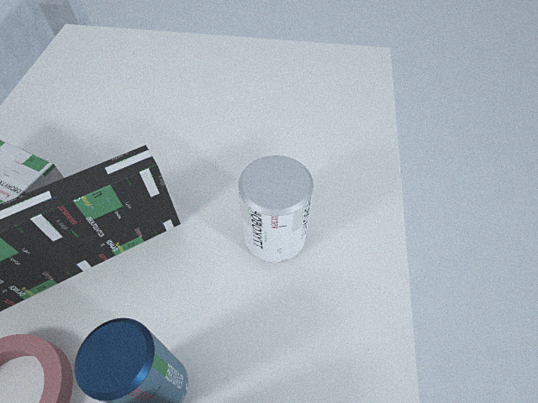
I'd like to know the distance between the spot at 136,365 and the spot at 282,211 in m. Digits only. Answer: 0.172
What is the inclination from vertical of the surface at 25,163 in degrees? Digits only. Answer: 90
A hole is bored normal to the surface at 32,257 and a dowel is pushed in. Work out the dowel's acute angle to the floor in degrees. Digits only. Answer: 0
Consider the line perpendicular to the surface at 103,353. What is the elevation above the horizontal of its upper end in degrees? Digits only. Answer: 90
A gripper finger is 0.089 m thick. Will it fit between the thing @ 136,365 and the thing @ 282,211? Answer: yes
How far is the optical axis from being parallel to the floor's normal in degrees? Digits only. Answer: 34
